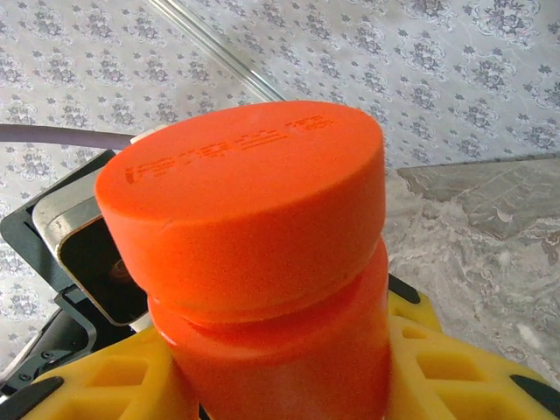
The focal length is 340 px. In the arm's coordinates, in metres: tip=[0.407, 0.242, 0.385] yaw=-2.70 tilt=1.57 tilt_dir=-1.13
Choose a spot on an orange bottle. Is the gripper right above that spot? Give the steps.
Orange bottle: pixel (263, 262)
Where the gripper would land: below the picture
Offset right in the picture ~ 0.031 m
Offset up in the picture ~ -0.028 m, after correcting for the viewing angle (in raw pixels, the point is above the landing spot)
Picture right, in the arm's axes = (cos(yaw), sin(yaw)) = (cos(-2.70), sin(-2.70)) = (-0.904, -0.427)
Picture up, in the arm's axes = (-sin(yaw), cos(yaw)) = (0.427, -0.904)
Move = offset right * picture right + offset up * picture up = 0.031 * (-0.904, -0.427) + (-0.028) * (0.427, -0.904) = (-0.040, 0.012) m
New position = tip + move = (0.407, 0.242) + (-0.040, 0.012) = (0.367, 0.254) m
Distance to move = sqrt((-0.040)**2 + 0.012**2) = 0.042 m
Lined up (within 0.02 m)? 0.042 >= 0.02, so no
